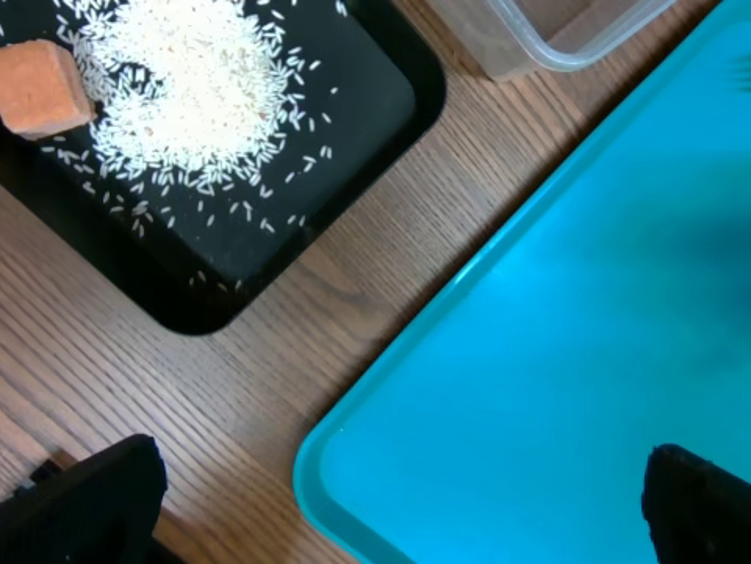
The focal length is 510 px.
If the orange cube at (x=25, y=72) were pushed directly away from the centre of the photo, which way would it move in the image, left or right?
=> Left
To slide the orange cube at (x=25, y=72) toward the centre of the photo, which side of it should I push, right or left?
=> Left
